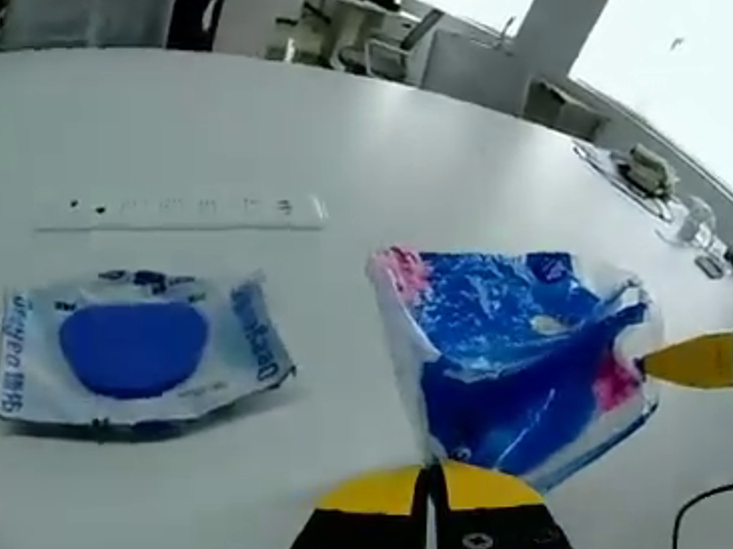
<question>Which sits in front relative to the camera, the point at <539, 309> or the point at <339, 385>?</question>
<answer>The point at <539, 309>.</answer>
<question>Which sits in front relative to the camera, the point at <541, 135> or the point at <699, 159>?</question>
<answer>The point at <541, 135>.</answer>
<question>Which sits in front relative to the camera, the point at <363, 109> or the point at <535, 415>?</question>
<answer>The point at <535, 415>.</answer>
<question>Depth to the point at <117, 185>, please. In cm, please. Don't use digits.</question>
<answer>Thirty-eight centimetres.</answer>
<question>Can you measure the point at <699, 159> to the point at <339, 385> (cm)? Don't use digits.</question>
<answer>Two hundred thirty-two centimetres.</answer>
